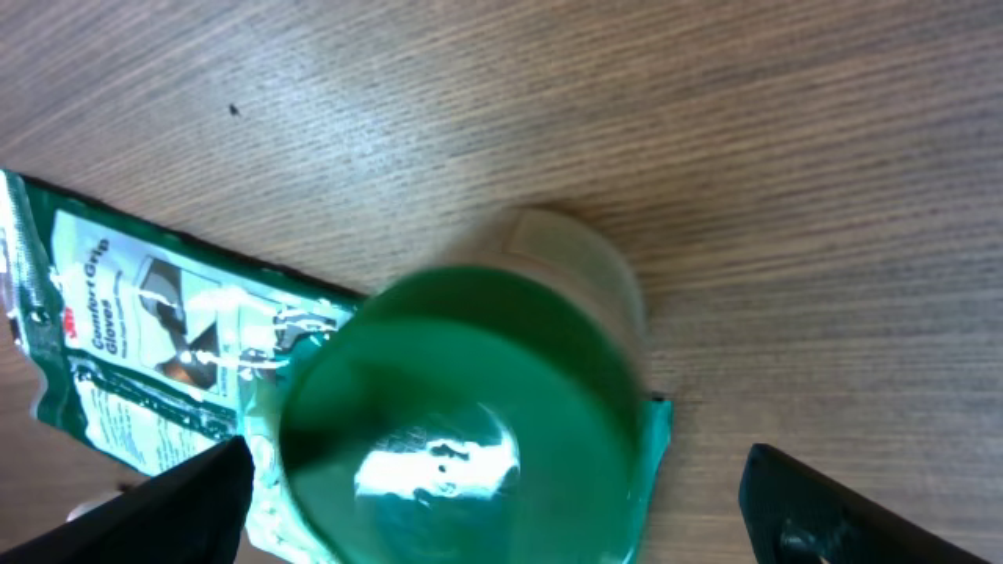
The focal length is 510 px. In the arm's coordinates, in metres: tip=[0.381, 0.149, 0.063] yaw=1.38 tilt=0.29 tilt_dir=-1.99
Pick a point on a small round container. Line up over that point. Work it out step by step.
Small round container: at (461, 428)
Going straight down, the gripper lands at: (495, 466)
Gap right in the picture ≈ -0.002 m
Gap up in the picture ≈ 0.015 m
Picture right, in the arm's axes = (cos(yaw), sin(yaw)) = (cos(1.38), sin(1.38)) = (0.190, 0.982)
Picture up, in the arm's axes = (-sin(yaw), cos(yaw)) = (-0.982, 0.190)
Move = gap right × picture right + gap up × picture up = -0.002 × (0.190, 0.982) + 0.015 × (-0.982, 0.190) = (-0.015, 0.001) m
New position = tip + move = (0.381, 0.149) + (-0.015, 0.001) = (0.366, 0.150) m
Length of the move = √((-0.015)² + 0.001²) = 0.015 m
Lined up before the move (within 0.02 m)? 0.015 < 0.02, so yes
